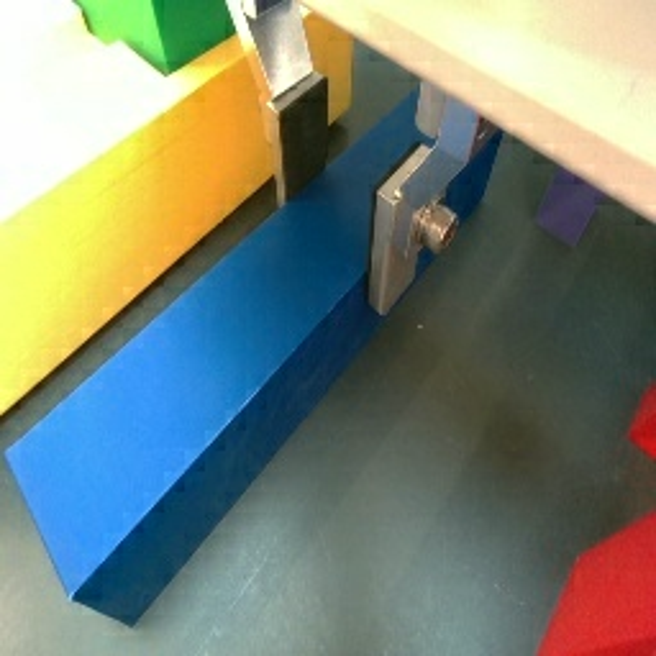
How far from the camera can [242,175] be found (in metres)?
0.185

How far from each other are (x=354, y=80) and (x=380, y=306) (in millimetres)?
165

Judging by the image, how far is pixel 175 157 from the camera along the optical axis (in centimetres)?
15.3

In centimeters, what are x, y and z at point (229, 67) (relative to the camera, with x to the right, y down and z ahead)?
(-3.6, -7.6, 15.5)

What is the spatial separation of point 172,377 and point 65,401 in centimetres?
2.8

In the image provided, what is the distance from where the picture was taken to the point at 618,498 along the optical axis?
0.134 meters

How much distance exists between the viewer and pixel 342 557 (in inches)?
4.96

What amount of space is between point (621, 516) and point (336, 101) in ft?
0.611

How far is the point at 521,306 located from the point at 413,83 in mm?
138

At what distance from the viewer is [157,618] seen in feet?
0.387

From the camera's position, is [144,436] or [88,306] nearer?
[144,436]

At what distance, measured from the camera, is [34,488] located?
0.311 feet

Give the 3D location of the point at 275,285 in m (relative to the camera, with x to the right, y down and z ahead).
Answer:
(-0.014, -0.010, 0.124)

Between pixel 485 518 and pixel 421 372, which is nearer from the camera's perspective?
pixel 485 518

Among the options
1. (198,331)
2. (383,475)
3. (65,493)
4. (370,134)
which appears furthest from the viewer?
(370,134)

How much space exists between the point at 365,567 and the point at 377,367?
5.6 cm

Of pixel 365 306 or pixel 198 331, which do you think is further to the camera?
pixel 365 306

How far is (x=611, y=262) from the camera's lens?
182 mm

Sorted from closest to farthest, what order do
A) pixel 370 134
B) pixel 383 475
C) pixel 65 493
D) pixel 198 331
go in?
pixel 65 493
pixel 198 331
pixel 383 475
pixel 370 134

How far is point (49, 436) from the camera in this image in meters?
0.101

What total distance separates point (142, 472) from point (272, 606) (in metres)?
0.052

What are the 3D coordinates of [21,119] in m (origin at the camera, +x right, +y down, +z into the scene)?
(-0.106, -0.056, 0.141)

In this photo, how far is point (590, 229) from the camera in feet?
0.629
